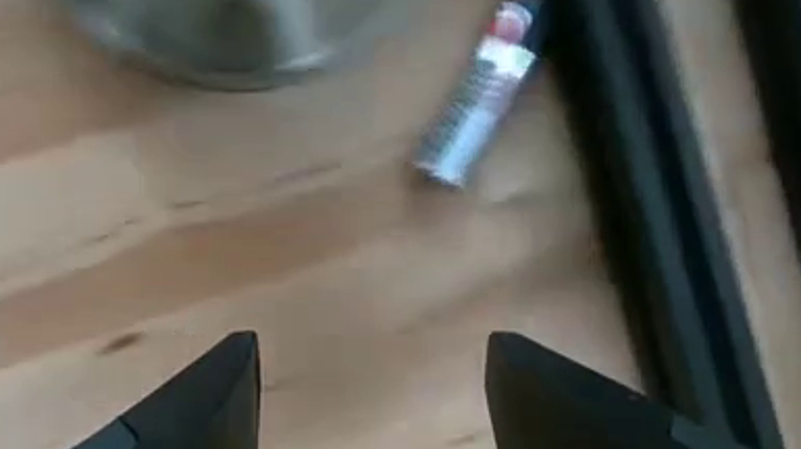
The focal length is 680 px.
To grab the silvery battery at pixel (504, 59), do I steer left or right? Right, as far as I can tell.
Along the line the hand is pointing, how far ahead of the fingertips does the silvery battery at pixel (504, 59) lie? The silvery battery at pixel (504, 59) is 7.5 centimetres ahead.
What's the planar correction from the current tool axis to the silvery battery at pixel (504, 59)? Aligning the claw with the silvery battery at pixel (504, 59) in the gripper's frame takes 3.4 centimetres right and 4.0 centimetres up.
